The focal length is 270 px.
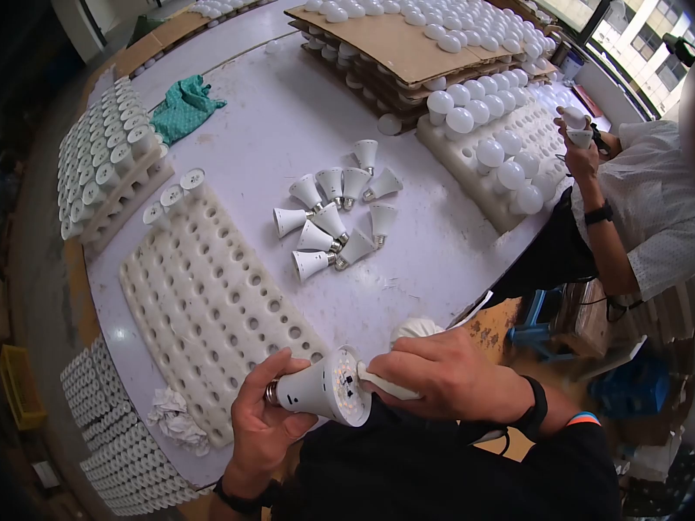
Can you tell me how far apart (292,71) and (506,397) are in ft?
3.37

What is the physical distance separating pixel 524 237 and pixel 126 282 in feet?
3.57

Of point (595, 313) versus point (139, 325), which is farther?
point (595, 313)

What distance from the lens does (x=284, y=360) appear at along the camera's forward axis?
0.641 ft

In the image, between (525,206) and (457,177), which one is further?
(457,177)

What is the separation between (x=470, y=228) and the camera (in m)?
0.61

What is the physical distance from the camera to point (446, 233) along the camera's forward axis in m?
0.61

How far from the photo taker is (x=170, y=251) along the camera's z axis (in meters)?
0.56

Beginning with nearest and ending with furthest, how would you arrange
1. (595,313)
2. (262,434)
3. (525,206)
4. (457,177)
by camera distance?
(262,434) → (525,206) → (457,177) → (595,313)

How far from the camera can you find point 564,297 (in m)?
0.98

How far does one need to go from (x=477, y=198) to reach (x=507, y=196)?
3.14 inches

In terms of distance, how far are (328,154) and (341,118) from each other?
0.452 feet

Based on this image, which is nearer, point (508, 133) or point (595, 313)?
point (508, 133)

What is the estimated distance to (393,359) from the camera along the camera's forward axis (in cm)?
17.5

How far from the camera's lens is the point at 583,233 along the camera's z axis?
1.510 ft

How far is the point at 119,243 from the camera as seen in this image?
23.43 inches

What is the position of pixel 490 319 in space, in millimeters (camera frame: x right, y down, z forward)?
(788, 328, 1305)

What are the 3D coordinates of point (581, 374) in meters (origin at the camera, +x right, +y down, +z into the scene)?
(1.482, 0.732, 1.085)

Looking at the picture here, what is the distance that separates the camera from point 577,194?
48.1 centimetres

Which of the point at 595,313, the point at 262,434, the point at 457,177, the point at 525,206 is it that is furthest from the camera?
the point at 595,313

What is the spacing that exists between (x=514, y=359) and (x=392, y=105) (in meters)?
1.44

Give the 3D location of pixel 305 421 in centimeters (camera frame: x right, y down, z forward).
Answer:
(-3.6, 13.3, 19.1)

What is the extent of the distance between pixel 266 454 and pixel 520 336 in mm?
1357
